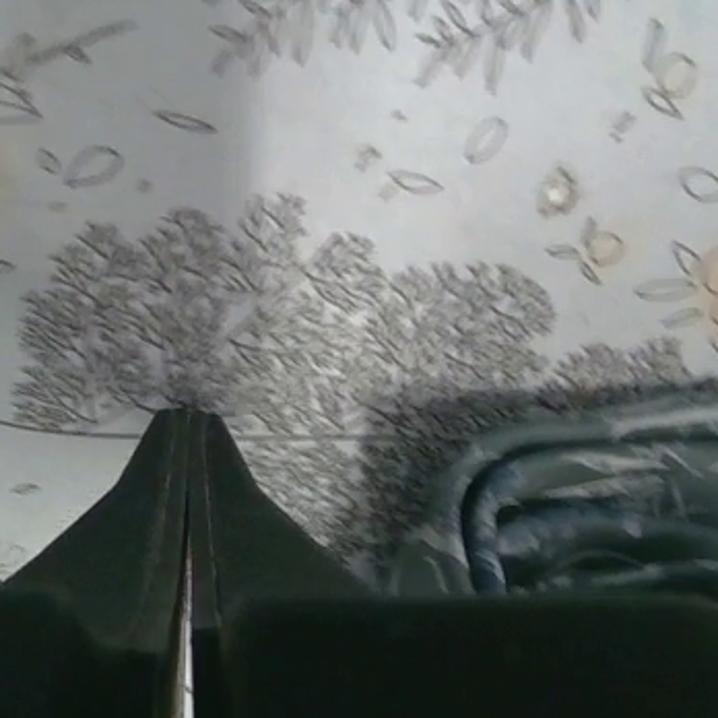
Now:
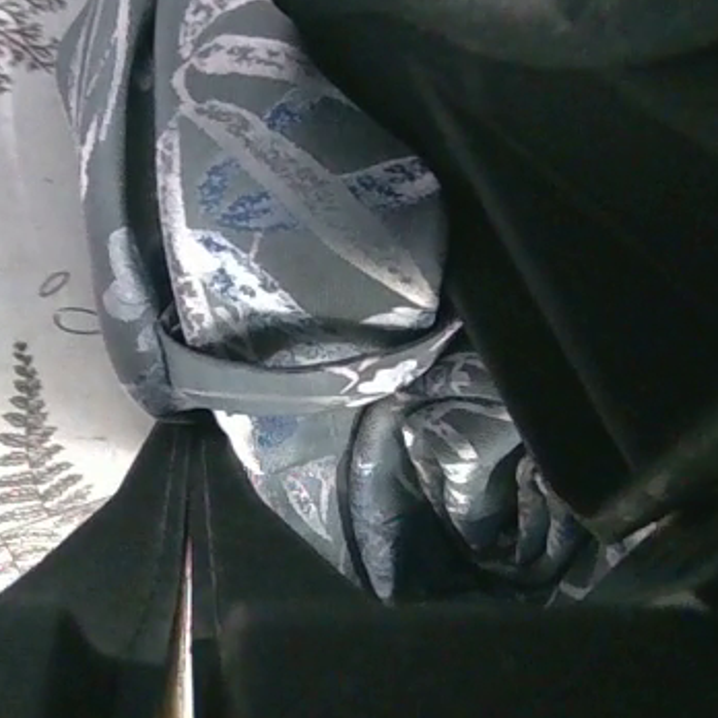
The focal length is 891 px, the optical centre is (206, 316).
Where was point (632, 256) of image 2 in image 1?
out of view
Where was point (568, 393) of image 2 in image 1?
moved
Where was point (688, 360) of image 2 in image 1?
out of view
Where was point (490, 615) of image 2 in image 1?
on the gripper
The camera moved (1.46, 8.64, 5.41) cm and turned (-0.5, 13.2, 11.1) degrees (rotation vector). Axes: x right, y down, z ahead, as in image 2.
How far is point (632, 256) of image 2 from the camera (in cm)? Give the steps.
Match in image 1: out of view, so can't triangulate
Estimated depth ≈ 7.9 cm
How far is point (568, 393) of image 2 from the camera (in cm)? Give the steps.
Match in image 1: it moved, so can't triangulate
Estimated depth ≈ 9.6 cm
